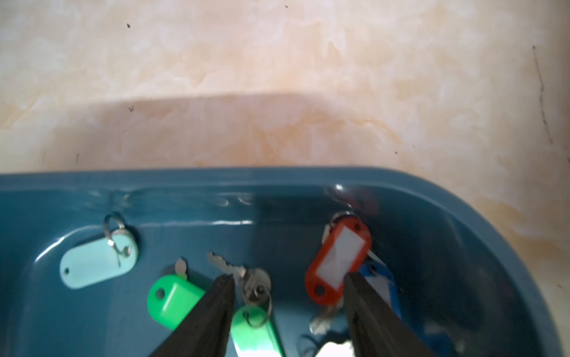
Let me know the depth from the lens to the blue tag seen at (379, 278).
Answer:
It's 4.3 in away.
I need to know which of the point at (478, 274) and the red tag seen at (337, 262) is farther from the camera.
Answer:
The red tag seen at (337, 262).
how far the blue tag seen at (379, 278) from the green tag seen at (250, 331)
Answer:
About 3.0 in.
